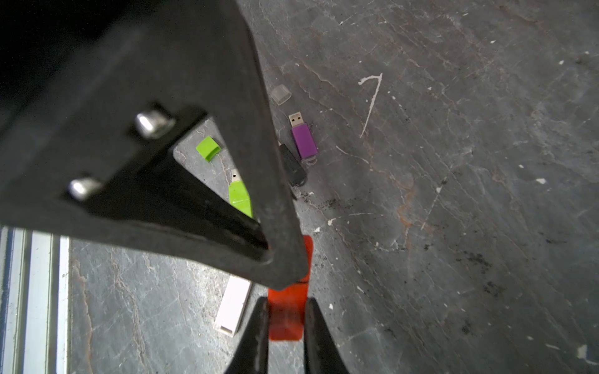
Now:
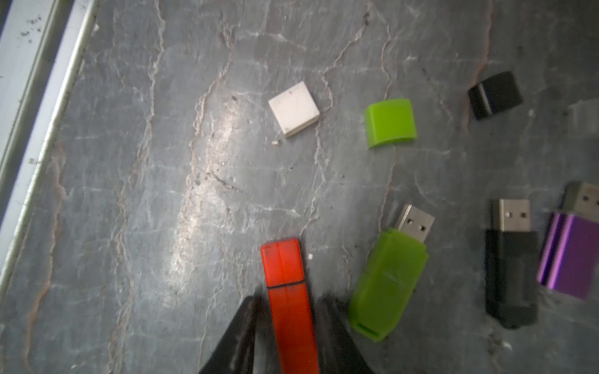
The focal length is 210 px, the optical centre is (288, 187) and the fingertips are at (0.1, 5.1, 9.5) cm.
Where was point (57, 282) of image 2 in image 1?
[95, 325]
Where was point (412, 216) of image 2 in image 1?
[234, 173]
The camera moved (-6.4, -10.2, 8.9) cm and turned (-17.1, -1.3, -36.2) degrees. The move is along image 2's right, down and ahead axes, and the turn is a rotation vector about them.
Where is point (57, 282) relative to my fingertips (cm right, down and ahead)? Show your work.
In image 1: (95, 325)
Lens distortion: small
Without the rotation = (95, 325) rotated by (17.1, 1.3, 36.2) degrees = (91, 128)
Disparity in y = 128 − 282 = -154 px
Pixels from centre = 128 − 187 = -59 px
Depth = (focal length × move down − pixels from centre × move ahead) / disparity = (210 × (-10.2) − (-59) × 8.9) / (-154) = (-2142 − (-525.1)) / (-154) = -1616.9 / (-154) = 10.5 cm
Right of the camera ≈ -11.6 cm
Down from the camera ≈ 4.5 cm
From the fingertips = (right, down, depth) − fingertips = (-11.6, 4.5, 10.5) − (0.1, 5.1, 9.5) = (-11.7, -0.6, 1.0) cm
Between the fingers? no
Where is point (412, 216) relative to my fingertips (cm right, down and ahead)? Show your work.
In image 1: (234, 173)
Lens distortion: small
Without the rotation = (234, 173) rotated by (17.1, 1.3, 36.2) degrees = (275, 80)
Disparity in x = 275 − 412 = -137 px
Pixels from centre = 275 − 288 = -13 px
Depth = (focal length × move right − pixels from centre × move ahead) / disparity = (210 × (-6.4) − (-13) × 8.9) / (-137) = (-1344 − (-115.7)) / (-137) = -1228.3 / (-137) = 9.0 cm
Right of the camera = (x − centre x) × depth / focal length = (412 − 288) × 9.0 / 210 = 5.3 cm
Down from the camera = (y − centre y) × depth / focal length = (216 − 187) × 9.0 / 210 = 1.2 cm
From the fingertips = (right, down, depth) − fingertips = (5.3, 1.2, 9.0) − (0.1, 5.1, 9.5) = (5.2, -3.9, -0.5) cm
Between the fingers? no
